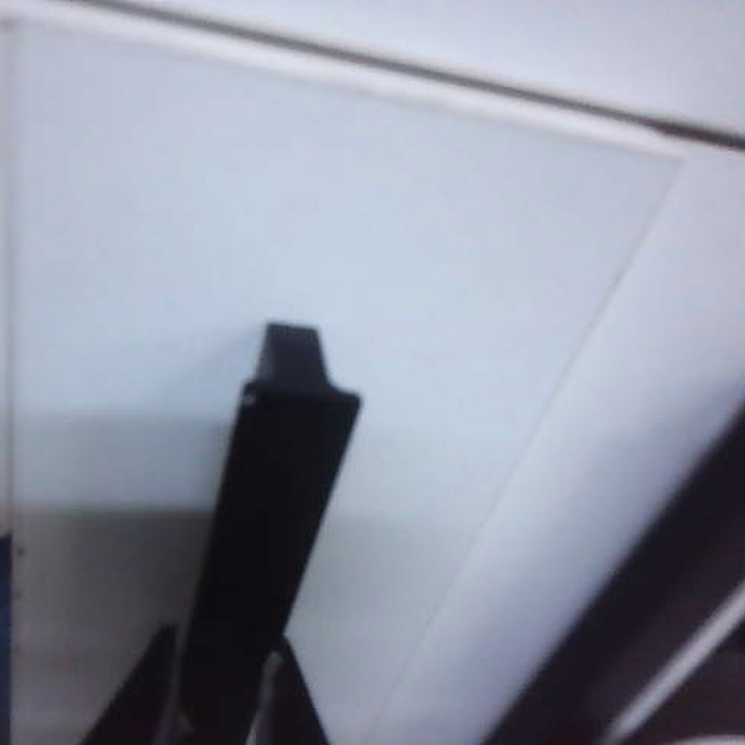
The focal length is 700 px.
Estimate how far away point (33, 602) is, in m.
0.116
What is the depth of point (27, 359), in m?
0.093
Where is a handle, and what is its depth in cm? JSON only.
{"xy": [277, 528], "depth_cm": 8.4}
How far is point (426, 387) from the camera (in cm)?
9.7
